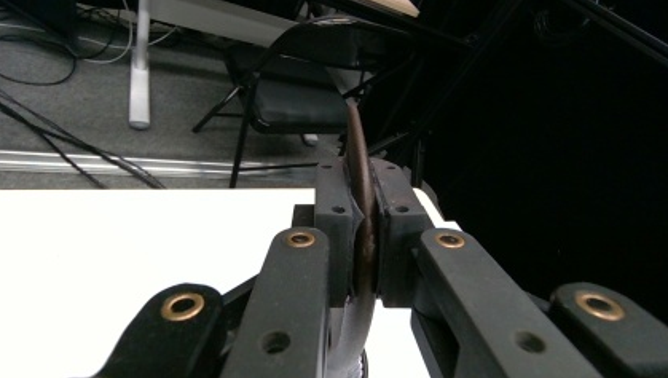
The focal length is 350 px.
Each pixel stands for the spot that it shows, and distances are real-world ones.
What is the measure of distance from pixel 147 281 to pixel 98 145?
1.062 meters

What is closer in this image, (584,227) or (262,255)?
(262,255)

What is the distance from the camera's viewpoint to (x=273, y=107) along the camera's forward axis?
1032 mm

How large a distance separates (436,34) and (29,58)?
4.941 feet

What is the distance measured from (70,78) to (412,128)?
4.558 ft

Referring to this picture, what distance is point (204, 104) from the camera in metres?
1.553

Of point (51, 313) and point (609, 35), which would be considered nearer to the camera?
point (51, 313)

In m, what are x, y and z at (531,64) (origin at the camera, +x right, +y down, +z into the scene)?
(0.696, -0.438, 1.211)

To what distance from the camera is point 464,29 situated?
1.286m

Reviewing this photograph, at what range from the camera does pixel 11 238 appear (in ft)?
1.123

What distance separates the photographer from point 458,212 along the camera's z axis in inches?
58.47

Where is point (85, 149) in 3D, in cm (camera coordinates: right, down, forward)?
(-83.2, -13.3, 114.6)

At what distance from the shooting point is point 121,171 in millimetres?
1163

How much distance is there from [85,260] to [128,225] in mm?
69

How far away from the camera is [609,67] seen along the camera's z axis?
3.341 feet

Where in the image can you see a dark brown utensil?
(356, 147)

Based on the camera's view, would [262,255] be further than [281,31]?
No

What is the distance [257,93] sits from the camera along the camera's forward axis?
41.27 inches
